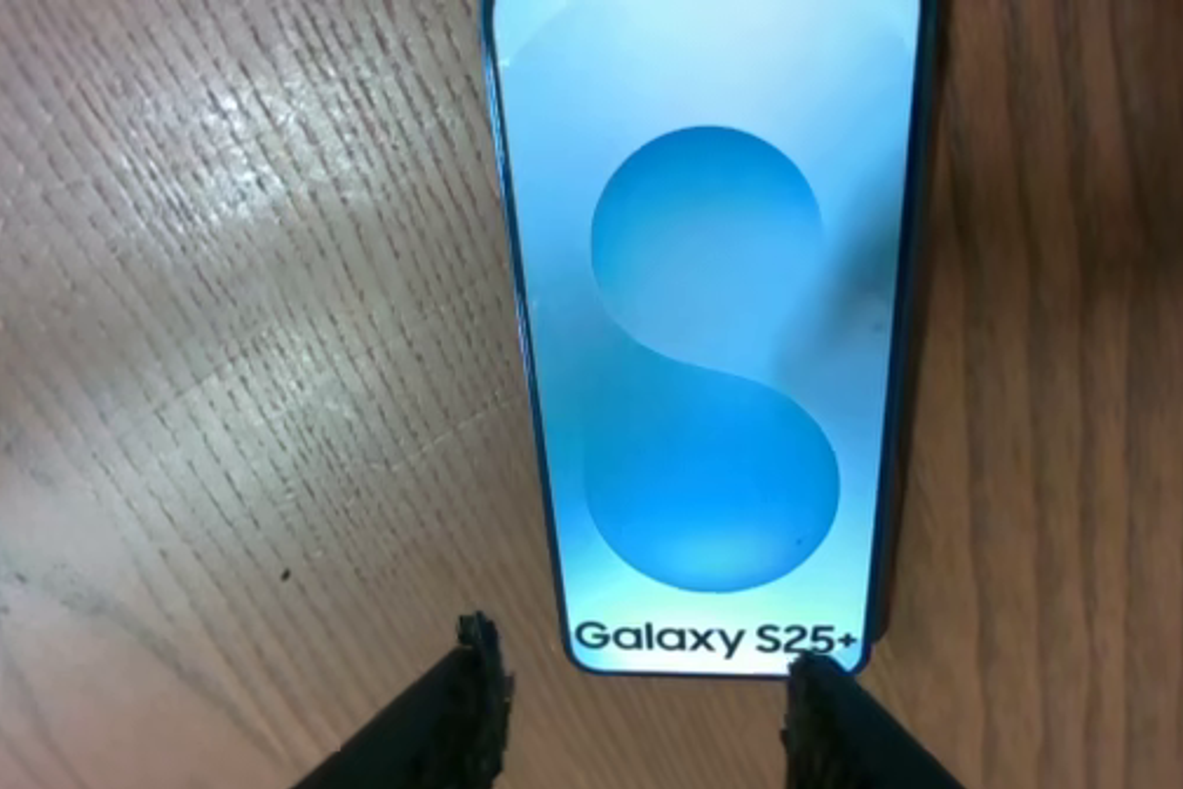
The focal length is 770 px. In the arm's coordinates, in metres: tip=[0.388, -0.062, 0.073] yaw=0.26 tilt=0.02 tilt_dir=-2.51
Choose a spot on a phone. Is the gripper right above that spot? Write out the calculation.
Phone: pixel (710, 353)
Spot straight below the gripper: (649, 426)
Gap right in the picture ≈ 0.013 m
Gap up in the picture ≈ 0.016 m
Picture right, in the arm's axes = (cos(yaw), sin(yaw)) = (cos(0.26), sin(0.26)) = (0.966, 0.257)
Picture up, in the arm's axes = (-sin(yaw), cos(yaw)) = (-0.257, 0.966)
Move = gap right × picture right + gap up × picture up = 0.013 × (0.966, 0.257) + 0.016 × (-0.257, 0.966) = (0.008, 0.019) m
Target = tip + move = (0.388, -0.062) + (0.008, 0.019) = (0.396, -0.043) m
Distance to move = √(0.008² + 0.019²) = 0.021 m
Lined up (within 0.02 m)? 0.021 ≥ 0.02, so no
